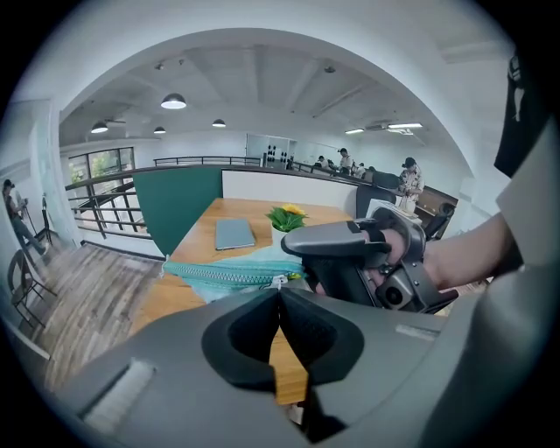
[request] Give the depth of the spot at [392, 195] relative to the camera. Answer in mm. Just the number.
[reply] 1040
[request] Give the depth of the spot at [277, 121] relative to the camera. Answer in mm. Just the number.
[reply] 4237
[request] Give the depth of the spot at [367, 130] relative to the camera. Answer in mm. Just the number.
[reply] 4102
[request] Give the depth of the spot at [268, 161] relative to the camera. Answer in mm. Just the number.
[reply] 4957
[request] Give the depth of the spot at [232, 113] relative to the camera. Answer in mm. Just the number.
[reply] 3831
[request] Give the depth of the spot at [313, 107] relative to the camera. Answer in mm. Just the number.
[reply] 3655
